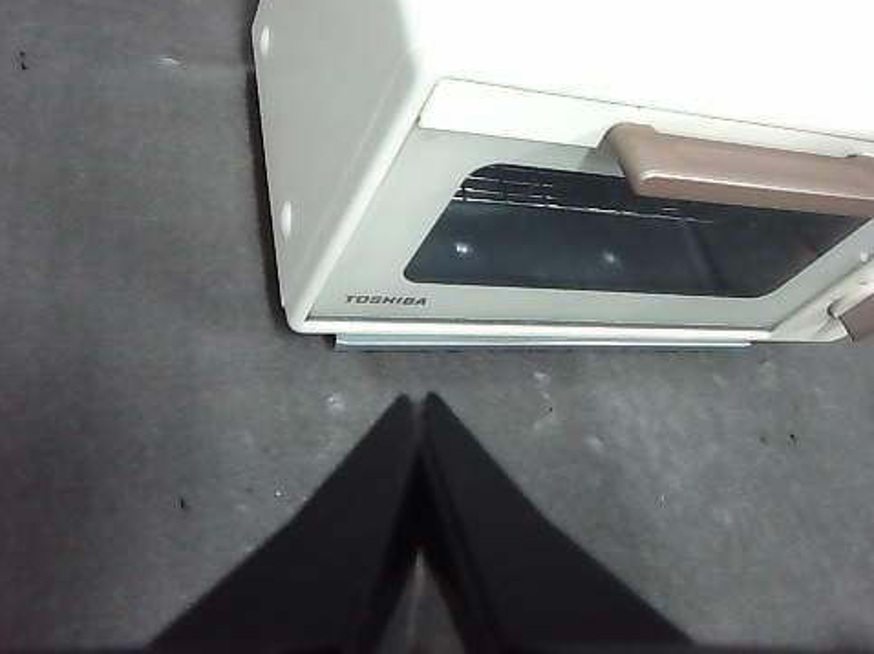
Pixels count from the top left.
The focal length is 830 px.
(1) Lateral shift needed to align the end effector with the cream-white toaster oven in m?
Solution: right: 0.065 m
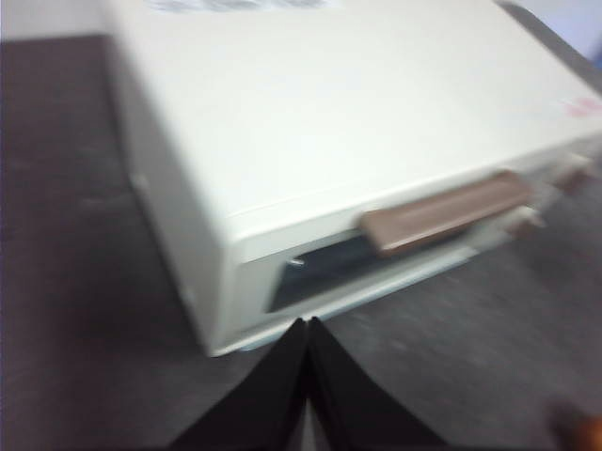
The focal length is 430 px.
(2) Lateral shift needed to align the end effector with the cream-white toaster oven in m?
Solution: right: 0.010 m
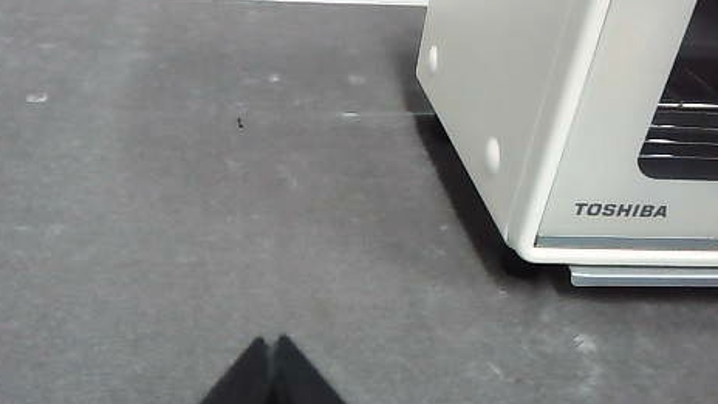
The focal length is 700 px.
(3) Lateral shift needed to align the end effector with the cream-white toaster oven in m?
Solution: right: 0.119 m
